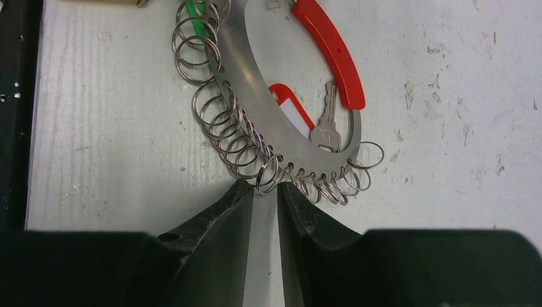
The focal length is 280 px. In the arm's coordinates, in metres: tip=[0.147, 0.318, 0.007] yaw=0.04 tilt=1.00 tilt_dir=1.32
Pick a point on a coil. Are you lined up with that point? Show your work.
Coil: pixel (249, 157)
Spot straight below the gripper: (259, 186)
Gap right in the image ≈ -0.005 m
Gap up in the image ≈ 0.016 m
Image right, in the arm's axes = (cos(yaw), sin(yaw)) = (cos(0.04), sin(0.04)) = (0.999, 0.040)
Image up, in the arm's axes = (-sin(yaw), cos(yaw)) = (-0.040, 0.999)
Move = gap right * image right + gap up * image up = -0.005 * (0.999, 0.040) + 0.016 * (-0.040, 0.999) = (-0.006, 0.016) m
Target = tip + move = (0.147, 0.318) + (-0.006, 0.016) = (0.141, 0.334) m
Length of the move = sqrt((-0.006)^2 + 0.016^2) = 0.017 m
Lined up (within 0.02 m)? 0.017 < 0.02, so yes
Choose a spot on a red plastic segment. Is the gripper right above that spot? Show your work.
Red plastic segment: pixel (332, 46)
Spot straight below the gripper: (259, 186)
Gap right in the image ≈ 0.048 m
Gap up in the image ≈ 0.087 m
Image right, in the arm's axes = (cos(yaw), sin(yaw)) = (cos(0.04), sin(0.04)) = (0.999, 0.040)
Image up, in the arm's axes = (-sin(yaw), cos(yaw)) = (-0.040, 0.999)
Move = gap right * image right + gap up * image up = 0.048 * (0.999, 0.040) + 0.087 * (-0.040, 0.999) = (0.044, 0.089) m
Target = tip + move = (0.147, 0.318) + (0.044, 0.089) = (0.191, 0.407) m
Length of the move = sqrt(0.044^2 + 0.089^2) = 0.099 m
Lined up (within 0.02 m)? 0.099 >= 0.02, so no
